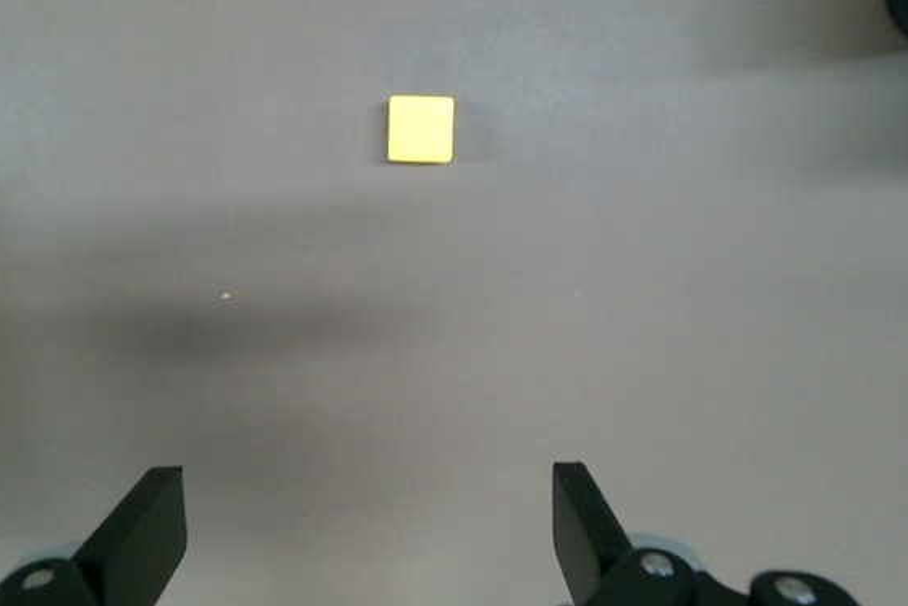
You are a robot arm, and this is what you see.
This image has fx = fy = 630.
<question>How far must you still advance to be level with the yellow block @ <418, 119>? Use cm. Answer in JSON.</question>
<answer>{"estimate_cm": 34.4}</answer>
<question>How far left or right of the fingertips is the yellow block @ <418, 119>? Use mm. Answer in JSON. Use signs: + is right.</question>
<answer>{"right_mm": 20}</answer>
